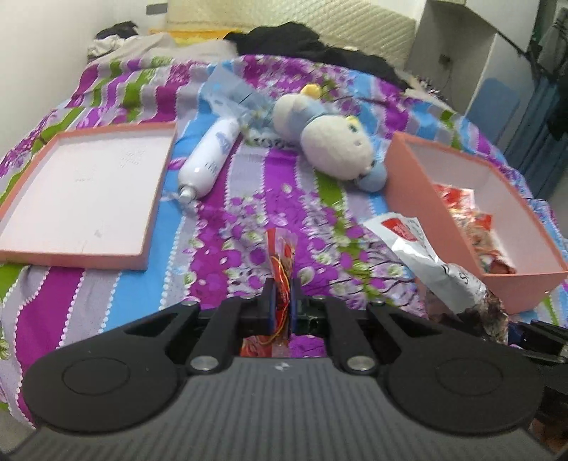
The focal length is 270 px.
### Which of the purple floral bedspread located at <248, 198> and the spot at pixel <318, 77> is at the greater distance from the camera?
spot at pixel <318, 77>

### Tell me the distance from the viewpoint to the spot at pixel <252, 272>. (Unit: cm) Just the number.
32

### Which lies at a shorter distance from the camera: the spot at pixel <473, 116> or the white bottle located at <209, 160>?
white bottle located at <209, 160>

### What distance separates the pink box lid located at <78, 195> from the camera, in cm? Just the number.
35

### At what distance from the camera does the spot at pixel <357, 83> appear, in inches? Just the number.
27

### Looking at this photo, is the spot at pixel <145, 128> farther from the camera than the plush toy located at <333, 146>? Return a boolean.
True

